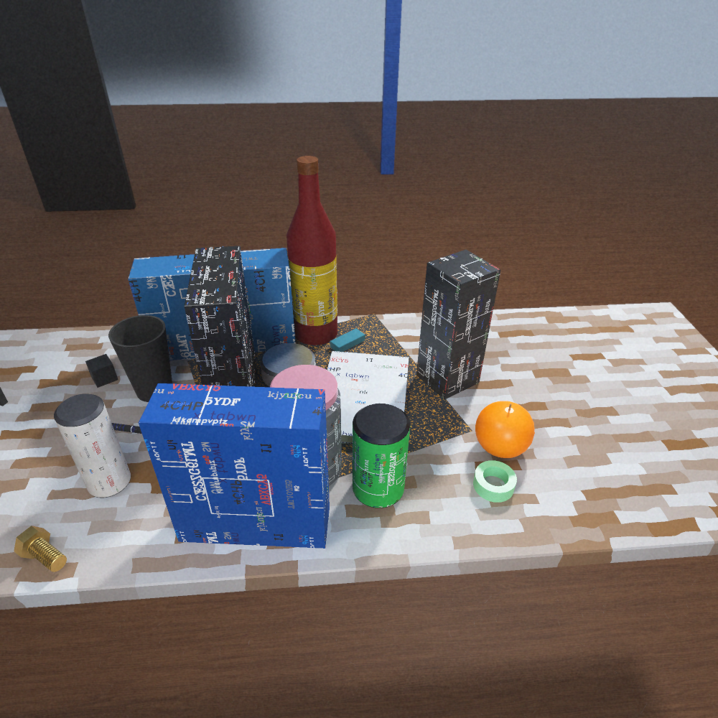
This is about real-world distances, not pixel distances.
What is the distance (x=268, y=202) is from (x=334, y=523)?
265.8 cm

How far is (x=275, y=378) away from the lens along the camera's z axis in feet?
2.138

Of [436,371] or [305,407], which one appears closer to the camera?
[305,407]

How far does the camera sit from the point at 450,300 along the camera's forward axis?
746mm

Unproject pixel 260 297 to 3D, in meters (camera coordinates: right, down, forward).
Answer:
(-0.152, -0.095, 0.865)

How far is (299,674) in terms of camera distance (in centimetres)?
117.2

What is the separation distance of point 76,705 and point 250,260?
976mm

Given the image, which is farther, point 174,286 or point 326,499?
point 174,286

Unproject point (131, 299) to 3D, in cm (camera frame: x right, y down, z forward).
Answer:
(-93.9, -24.7, 229.6)

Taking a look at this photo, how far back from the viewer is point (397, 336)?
96.9 cm

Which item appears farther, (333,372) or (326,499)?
(333,372)

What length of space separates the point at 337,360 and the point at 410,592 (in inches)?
28.05

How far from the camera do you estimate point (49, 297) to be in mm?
2299

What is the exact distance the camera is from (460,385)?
0.846 metres

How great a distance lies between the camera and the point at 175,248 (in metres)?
2.640

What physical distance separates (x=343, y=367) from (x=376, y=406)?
22.8cm

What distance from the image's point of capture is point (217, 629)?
4.081 feet
